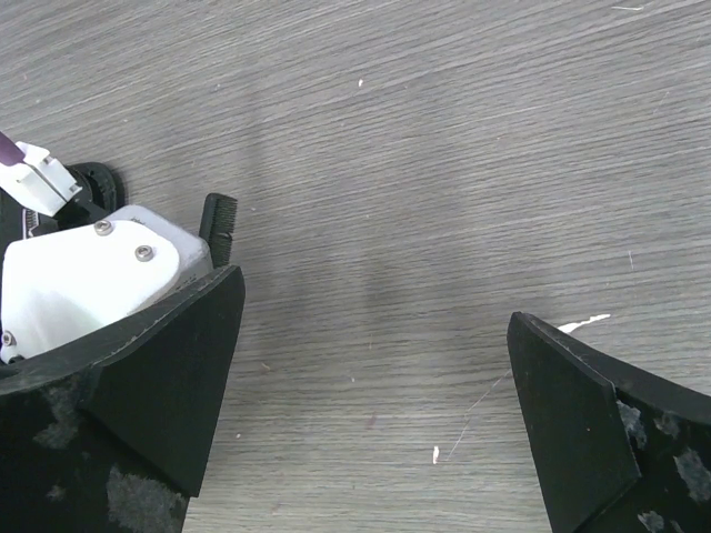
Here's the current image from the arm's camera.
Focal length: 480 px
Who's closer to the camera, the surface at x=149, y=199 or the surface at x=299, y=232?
the surface at x=299, y=232
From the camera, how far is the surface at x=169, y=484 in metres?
approx. 0.11 m
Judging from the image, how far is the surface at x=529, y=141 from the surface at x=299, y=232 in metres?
approx. 0.13 m
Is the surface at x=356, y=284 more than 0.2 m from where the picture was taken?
yes
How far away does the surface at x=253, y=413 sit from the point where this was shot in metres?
approx. 0.27 m
